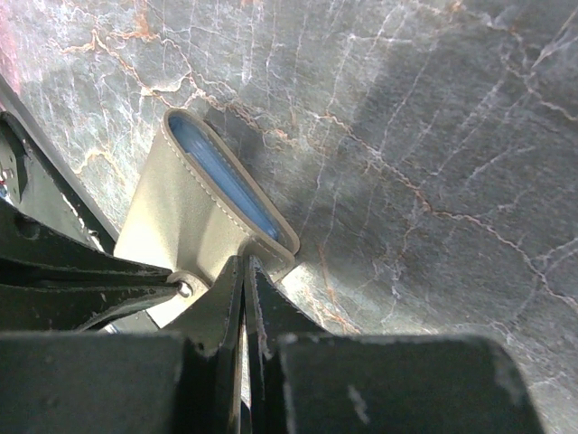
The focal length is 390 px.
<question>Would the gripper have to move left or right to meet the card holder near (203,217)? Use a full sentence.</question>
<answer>With the gripper as reference, the card holder near (203,217) sits to the left.</answer>
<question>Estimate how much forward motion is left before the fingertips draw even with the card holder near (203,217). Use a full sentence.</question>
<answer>The forward offset of the card holder near (203,217) from the gripper's fingertips along the gripper's axis is 0.015 m.</answer>
